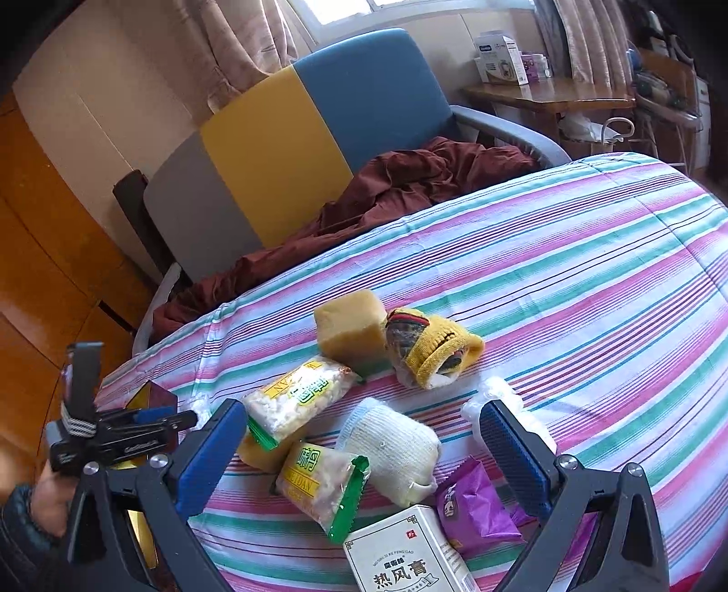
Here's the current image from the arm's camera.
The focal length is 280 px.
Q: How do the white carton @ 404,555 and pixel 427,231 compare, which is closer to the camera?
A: white carton @ 404,555
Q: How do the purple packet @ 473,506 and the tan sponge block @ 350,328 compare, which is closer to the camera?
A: purple packet
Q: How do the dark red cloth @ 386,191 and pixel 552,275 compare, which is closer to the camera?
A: pixel 552,275
